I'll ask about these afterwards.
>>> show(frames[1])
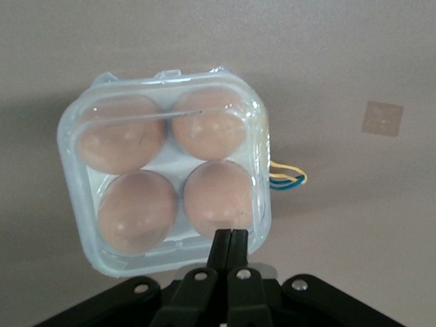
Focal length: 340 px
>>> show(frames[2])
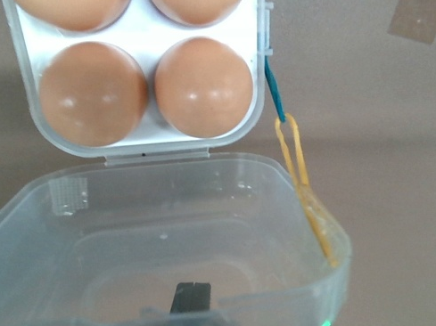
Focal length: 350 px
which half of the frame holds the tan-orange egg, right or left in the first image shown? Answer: Left
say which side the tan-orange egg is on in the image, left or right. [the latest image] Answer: Left
